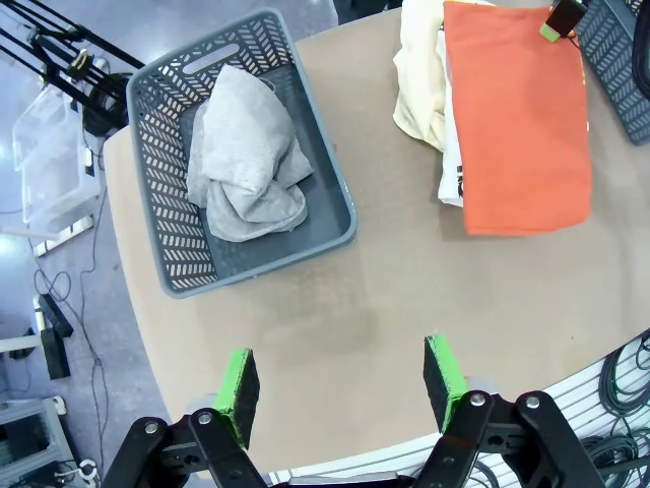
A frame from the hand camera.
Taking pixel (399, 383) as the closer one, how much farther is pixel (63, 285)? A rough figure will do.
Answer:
1143 millimeters, approximately.
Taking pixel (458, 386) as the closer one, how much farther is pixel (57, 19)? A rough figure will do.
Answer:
1724 millimeters, approximately.
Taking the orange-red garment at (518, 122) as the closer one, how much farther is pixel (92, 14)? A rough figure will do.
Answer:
1419 millimeters, approximately.
